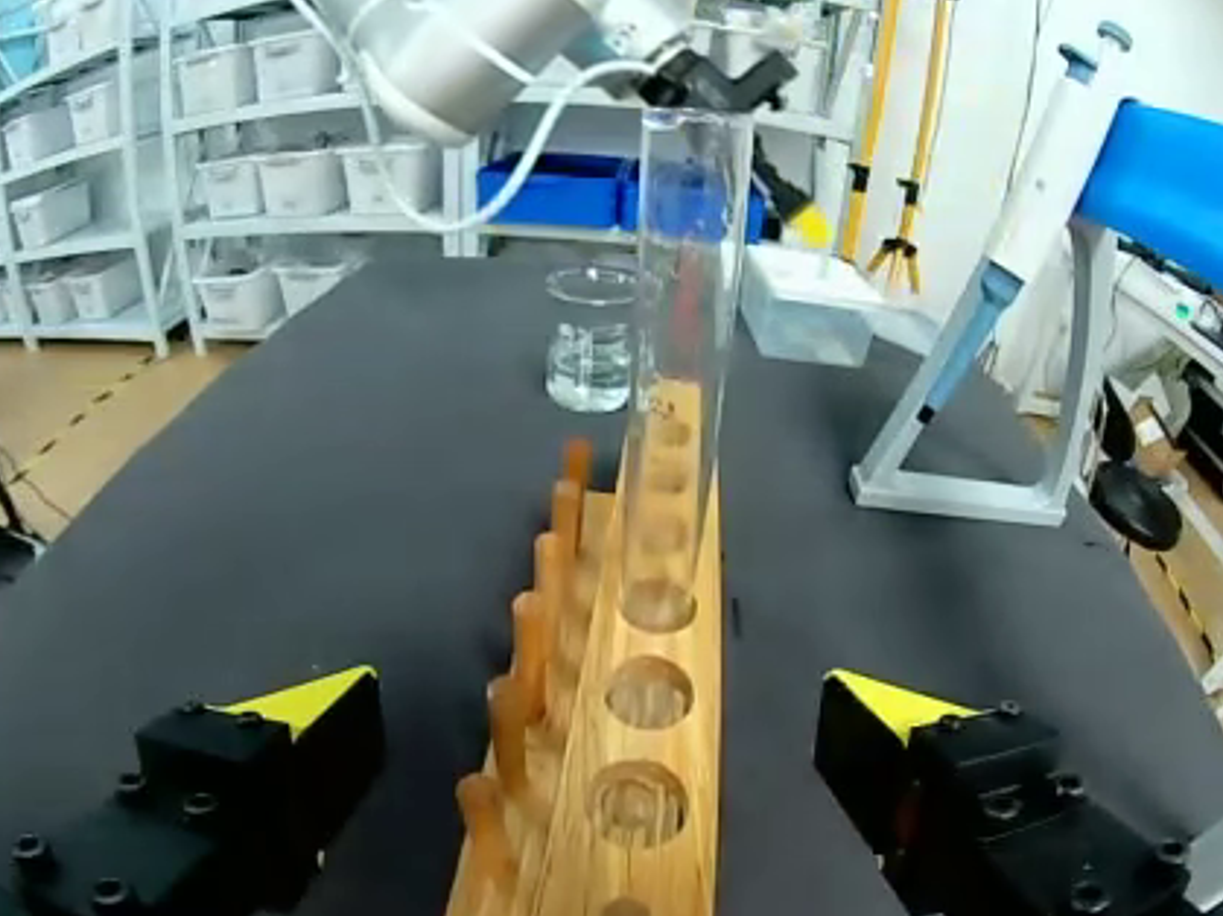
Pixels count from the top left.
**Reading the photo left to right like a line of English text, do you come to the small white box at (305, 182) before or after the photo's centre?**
before

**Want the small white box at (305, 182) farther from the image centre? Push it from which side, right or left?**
right

